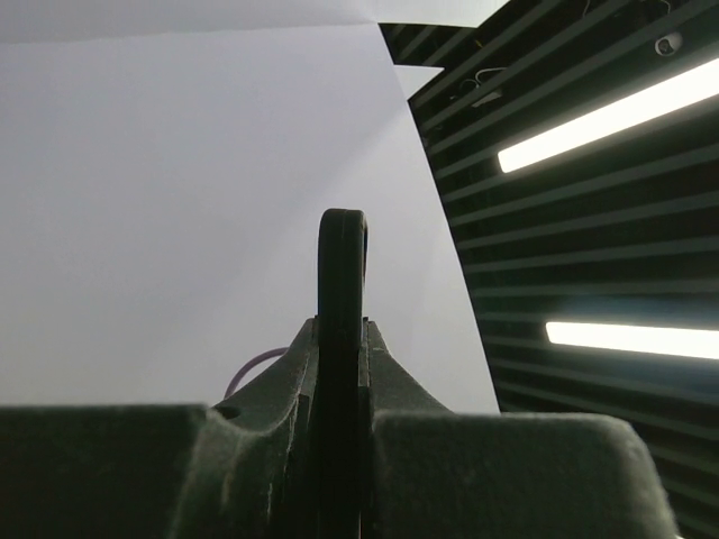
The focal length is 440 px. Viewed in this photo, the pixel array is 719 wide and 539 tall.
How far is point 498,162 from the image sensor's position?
2408mm

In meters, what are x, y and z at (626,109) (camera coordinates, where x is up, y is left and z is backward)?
(0.648, -1.033, -1.705)

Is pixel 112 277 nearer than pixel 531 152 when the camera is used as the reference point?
Yes

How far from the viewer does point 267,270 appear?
790mm

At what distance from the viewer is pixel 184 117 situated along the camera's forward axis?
75.3cm

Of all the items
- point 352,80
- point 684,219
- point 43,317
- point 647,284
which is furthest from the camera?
point 647,284

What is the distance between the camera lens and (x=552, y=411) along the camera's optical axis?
2.618m

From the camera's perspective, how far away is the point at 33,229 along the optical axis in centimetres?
65.0

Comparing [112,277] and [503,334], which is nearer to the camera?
[112,277]

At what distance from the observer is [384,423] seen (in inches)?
1.33

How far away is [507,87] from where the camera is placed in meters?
2.214

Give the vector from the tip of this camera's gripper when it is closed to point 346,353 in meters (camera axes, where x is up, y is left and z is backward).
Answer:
(-0.001, -0.002, 0.039)

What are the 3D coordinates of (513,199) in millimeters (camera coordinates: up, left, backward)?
(417, -835, -2420)

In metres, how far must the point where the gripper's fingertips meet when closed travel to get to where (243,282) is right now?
0.653

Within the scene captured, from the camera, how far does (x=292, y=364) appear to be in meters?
0.102

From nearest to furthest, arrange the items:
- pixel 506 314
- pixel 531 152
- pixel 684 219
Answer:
pixel 684 219 → pixel 531 152 → pixel 506 314

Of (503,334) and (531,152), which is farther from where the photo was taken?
(503,334)

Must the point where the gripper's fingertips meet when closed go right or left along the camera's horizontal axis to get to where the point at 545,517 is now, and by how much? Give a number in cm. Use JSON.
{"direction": "right", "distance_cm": 1.9}

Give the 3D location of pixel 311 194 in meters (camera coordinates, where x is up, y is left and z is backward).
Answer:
(0.152, 0.096, -0.837)

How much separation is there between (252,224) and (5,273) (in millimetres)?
368

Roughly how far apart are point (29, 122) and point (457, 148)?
2376mm

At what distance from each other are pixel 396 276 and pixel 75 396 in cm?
58.3

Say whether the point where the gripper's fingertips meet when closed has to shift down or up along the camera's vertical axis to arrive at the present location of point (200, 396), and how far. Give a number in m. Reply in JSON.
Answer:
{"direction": "down", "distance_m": 0.184}

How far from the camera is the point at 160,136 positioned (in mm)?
734

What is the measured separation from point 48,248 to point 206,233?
22.9 centimetres

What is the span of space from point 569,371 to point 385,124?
79.12 inches

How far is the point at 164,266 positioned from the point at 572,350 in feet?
7.336
